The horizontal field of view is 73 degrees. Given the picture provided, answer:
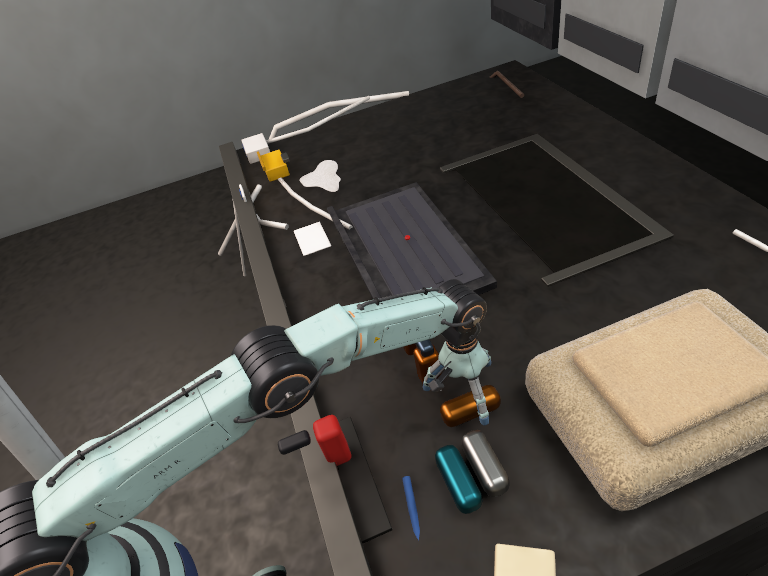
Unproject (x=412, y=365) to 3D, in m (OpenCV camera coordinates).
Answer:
(0.067, 0.183, 1.224)

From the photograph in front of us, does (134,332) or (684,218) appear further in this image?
(134,332)

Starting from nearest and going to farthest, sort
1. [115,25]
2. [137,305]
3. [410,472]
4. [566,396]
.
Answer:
[566,396] → [410,472] → [137,305] → [115,25]

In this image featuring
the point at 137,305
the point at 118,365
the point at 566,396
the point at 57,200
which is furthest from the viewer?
the point at 57,200

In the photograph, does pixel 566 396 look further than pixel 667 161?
No

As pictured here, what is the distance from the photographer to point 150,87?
10.370 ft

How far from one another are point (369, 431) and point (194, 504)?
1093mm

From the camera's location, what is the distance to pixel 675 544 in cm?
87.2

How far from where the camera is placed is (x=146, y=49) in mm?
3029

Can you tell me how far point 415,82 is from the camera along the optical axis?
3729 millimetres

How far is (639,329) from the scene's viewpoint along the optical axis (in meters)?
1.016

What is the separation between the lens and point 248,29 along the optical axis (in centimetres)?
314.7

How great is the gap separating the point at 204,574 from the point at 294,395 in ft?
4.375

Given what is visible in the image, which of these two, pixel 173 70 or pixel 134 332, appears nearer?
pixel 134 332

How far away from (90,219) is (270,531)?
102.10 inches

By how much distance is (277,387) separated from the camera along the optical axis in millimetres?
693

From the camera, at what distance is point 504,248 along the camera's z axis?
4.789 feet

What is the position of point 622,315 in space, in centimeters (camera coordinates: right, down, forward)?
(56.4, 6.5, 122.8)

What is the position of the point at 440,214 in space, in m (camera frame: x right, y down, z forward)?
(0.171, -0.223, 1.572)

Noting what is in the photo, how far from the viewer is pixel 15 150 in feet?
10.245

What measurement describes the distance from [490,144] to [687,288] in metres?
0.871

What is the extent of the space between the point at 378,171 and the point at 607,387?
1.171m

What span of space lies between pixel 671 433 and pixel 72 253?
10.903ft
